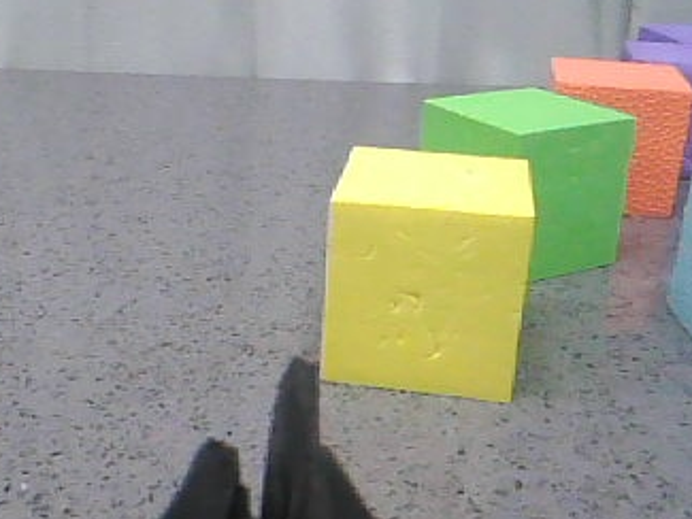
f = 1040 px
the point at 360,126 vs the point at 397,241, which is further away
point at 360,126
the point at 199,45 vs the point at 103,386, which is further away
point at 199,45
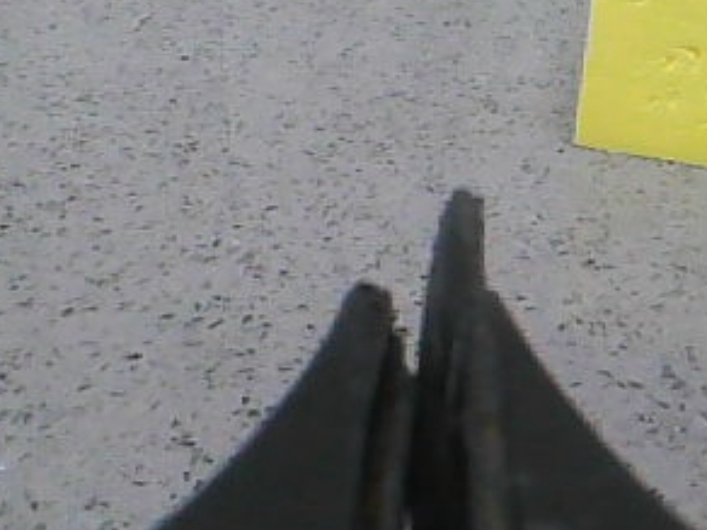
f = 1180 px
the point at 342,68 vs the point at 328,386, which is further away
point at 342,68
the point at 386,519 vs the point at 437,383, which is further away
point at 437,383
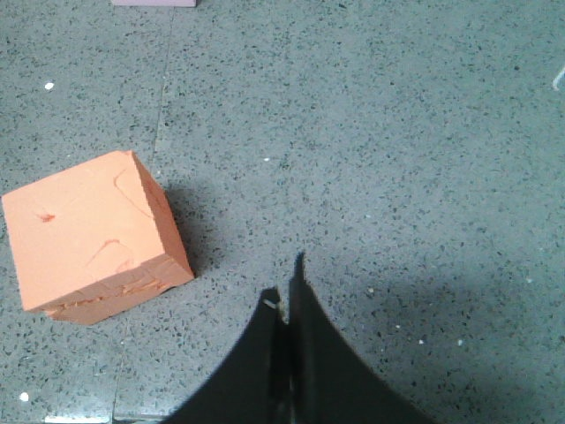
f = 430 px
the point at 274,70 vs the point at 377,274, which is further away
point at 274,70
the point at 58,354 vs the point at 194,110, which is further away
point at 194,110
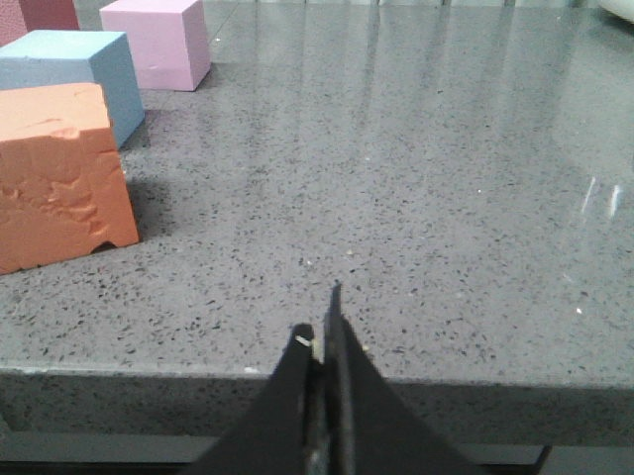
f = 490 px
the point at 216,138 vs the point at 51,186, which is further away
point at 216,138
the point at 415,368 vs the point at 222,193, which is further away
point at 222,193
